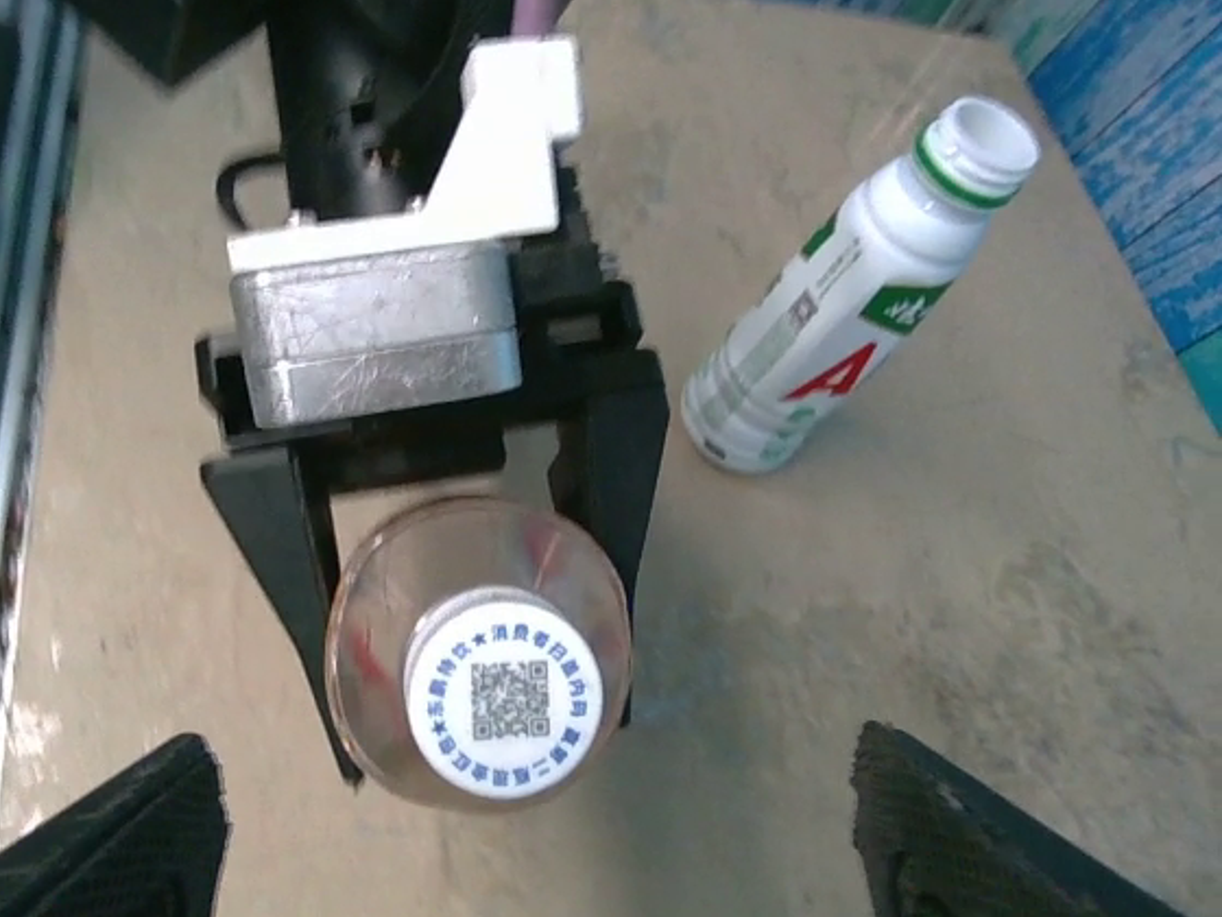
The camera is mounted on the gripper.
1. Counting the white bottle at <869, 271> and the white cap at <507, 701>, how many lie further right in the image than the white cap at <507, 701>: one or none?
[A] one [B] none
[A]
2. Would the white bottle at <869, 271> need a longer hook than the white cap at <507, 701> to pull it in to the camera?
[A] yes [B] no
[A]
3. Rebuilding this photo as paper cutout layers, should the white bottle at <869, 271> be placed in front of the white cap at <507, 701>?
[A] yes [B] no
[B]
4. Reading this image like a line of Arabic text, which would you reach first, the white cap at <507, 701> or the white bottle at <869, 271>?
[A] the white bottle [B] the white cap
[A]
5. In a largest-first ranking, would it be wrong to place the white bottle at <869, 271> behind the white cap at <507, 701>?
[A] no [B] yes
[B]
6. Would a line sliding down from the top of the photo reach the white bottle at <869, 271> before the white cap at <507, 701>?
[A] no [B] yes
[B]
